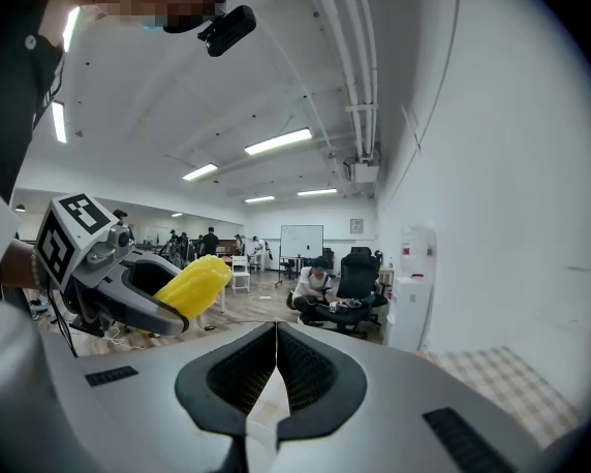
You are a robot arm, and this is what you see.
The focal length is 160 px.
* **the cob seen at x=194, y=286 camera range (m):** 0.13
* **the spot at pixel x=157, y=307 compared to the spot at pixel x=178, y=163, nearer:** spot at pixel x=157, y=307
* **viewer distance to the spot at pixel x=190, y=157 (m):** 3.59
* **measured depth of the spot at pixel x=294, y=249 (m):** 4.16
